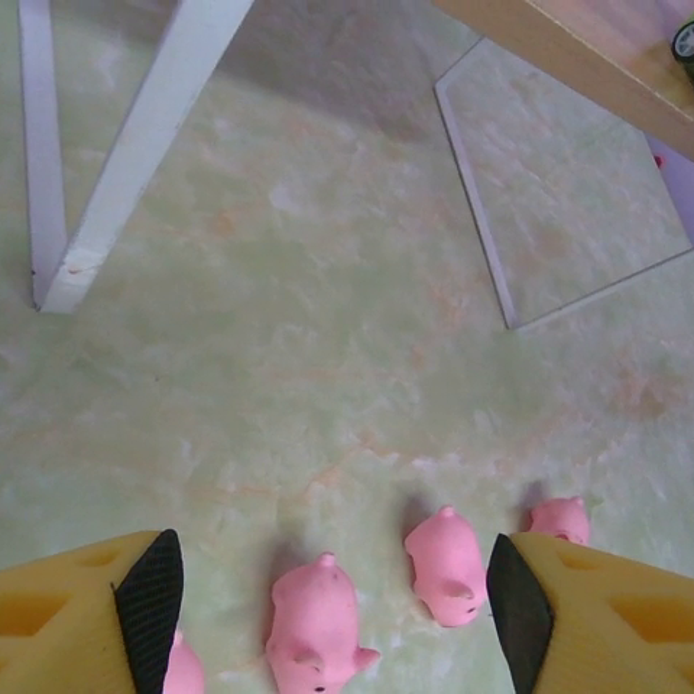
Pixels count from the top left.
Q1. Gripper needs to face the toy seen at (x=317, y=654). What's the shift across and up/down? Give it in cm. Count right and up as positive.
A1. [-0.6, -10.6]

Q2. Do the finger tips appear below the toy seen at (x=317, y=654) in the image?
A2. no

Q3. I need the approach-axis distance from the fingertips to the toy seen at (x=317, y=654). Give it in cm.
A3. 4.4

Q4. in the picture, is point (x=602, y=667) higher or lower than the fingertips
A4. lower

